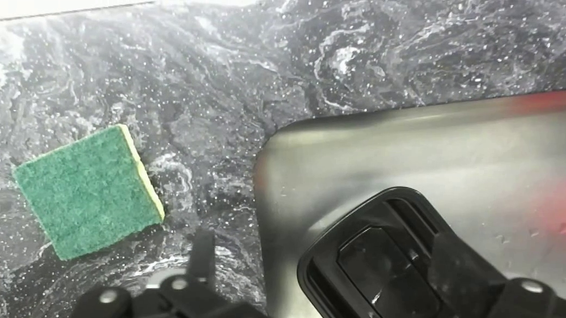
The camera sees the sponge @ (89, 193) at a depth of 265 millimetres.
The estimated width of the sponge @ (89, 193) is 78 millimetres.
